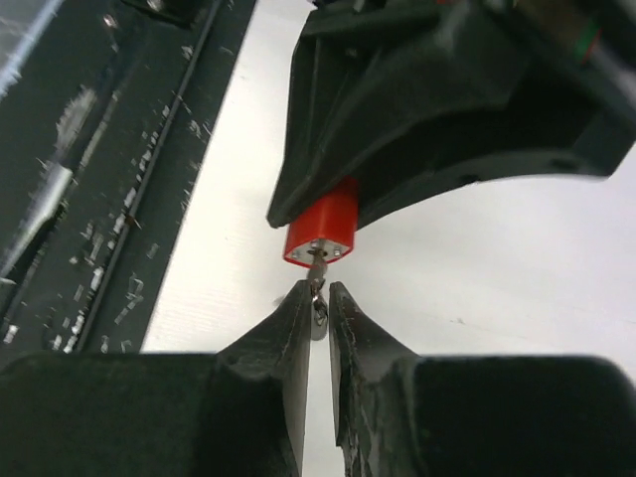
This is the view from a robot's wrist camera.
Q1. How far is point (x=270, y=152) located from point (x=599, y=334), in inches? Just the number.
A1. 15.8

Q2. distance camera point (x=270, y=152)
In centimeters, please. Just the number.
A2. 37.4

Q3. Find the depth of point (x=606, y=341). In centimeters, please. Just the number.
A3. 41.8

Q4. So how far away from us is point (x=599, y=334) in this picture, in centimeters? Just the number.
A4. 41.8

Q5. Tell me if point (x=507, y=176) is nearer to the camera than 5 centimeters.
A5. no

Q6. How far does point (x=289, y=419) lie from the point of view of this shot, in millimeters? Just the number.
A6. 79

